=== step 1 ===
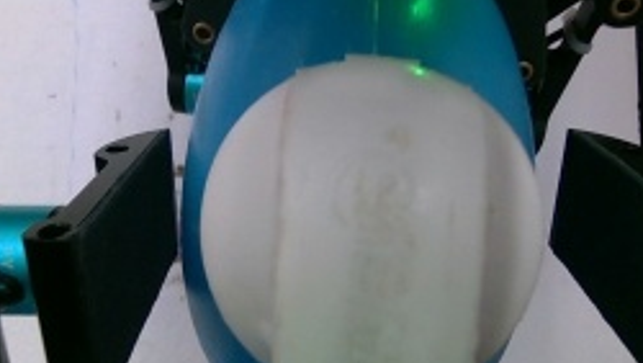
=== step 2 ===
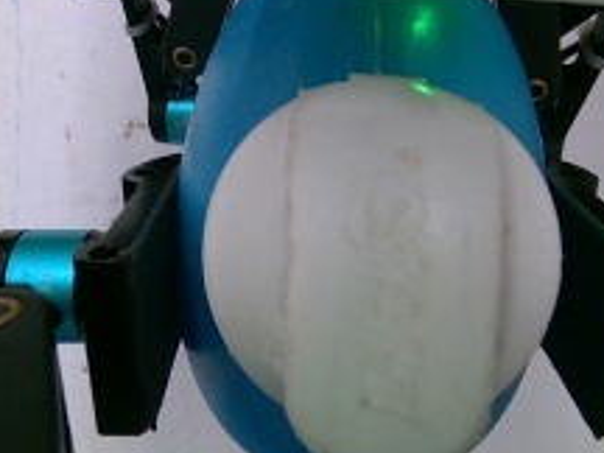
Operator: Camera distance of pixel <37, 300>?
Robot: 2.9 inches.
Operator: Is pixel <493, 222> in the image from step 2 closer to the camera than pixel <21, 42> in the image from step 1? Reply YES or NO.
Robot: YES.
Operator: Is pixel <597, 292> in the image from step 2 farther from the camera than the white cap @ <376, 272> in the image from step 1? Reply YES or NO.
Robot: YES.
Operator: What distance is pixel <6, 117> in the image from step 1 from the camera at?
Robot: 11.9 inches.
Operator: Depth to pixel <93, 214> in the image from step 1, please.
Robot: 3.0 inches.
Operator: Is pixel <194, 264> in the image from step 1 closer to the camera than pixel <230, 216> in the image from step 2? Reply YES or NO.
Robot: NO.
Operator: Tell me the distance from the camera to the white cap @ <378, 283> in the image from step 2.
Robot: 2.4 inches.
